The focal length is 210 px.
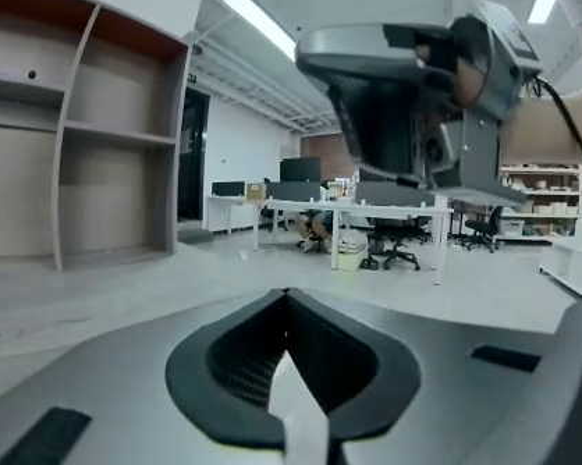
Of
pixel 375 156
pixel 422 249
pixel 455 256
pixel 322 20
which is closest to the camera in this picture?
pixel 375 156

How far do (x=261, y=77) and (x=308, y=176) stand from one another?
1.82m

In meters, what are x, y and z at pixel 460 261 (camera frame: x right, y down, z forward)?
(2.448, 0.499, 2.641)

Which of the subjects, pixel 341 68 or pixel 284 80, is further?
pixel 284 80

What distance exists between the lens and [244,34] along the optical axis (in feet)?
5.87

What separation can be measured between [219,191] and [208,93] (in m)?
1.74

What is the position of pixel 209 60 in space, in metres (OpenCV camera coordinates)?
(-1.183, -2.424, 2.272)

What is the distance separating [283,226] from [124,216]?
171.86 inches

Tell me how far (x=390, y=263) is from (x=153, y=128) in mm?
2891

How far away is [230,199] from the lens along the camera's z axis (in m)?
2.95

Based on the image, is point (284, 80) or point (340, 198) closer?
point (340, 198)

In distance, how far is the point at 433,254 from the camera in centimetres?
300.4

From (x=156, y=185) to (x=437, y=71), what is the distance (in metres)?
0.60

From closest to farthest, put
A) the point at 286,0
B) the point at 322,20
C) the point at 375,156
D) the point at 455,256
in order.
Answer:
the point at 375,156 → the point at 286,0 → the point at 322,20 → the point at 455,256

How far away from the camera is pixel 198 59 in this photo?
2.21m

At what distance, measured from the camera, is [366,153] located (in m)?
0.15

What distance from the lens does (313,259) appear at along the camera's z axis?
2865mm

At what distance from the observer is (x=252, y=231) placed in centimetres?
411.3

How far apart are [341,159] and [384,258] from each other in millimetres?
2564

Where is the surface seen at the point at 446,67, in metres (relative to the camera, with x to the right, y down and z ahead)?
(0.099, -0.098, 0.088)

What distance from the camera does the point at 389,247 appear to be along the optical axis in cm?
308.7

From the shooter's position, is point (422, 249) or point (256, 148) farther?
point (256, 148)

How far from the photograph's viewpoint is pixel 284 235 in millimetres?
4075
